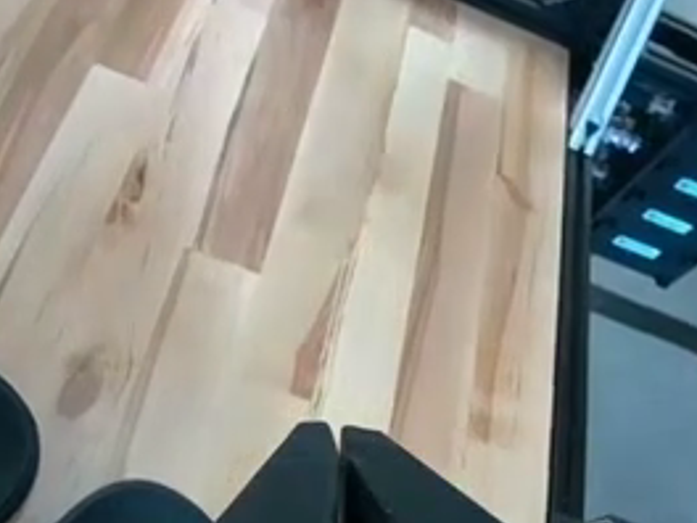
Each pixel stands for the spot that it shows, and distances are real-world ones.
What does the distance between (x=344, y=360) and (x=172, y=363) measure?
9.6 centimetres

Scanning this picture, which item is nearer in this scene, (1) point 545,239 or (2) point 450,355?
(2) point 450,355

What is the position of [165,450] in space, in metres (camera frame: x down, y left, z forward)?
(0.090, 0.088, 0.399)

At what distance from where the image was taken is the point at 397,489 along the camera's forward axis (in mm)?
84

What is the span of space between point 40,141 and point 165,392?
0.162 m

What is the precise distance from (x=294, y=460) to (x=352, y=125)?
1.599 ft

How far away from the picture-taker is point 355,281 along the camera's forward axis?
498 mm

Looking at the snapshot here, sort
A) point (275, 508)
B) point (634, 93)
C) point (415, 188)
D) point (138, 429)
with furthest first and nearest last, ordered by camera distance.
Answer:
1. point (634, 93)
2. point (415, 188)
3. point (138, 429)
4. point (275, 508)

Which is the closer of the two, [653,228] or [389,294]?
[389,294]

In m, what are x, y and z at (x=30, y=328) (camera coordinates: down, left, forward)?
(0.033, 0.155, 0.405)

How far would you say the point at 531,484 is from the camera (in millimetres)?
470

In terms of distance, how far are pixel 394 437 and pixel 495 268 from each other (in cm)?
14.6

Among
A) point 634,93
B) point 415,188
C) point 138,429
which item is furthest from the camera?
point 634,93

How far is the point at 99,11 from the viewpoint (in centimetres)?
53.7

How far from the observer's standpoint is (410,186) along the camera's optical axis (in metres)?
0.557

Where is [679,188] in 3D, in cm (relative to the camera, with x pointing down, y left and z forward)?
(-6.2, -28.8, 77.9)

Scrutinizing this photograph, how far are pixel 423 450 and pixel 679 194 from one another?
1.451 ft

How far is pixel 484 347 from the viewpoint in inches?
20.02

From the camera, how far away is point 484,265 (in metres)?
0.544

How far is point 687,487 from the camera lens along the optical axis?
1631 millimetres

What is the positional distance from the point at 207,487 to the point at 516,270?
0.253 m

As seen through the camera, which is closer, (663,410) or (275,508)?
(275,508)

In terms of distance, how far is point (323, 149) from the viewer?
54.6cm
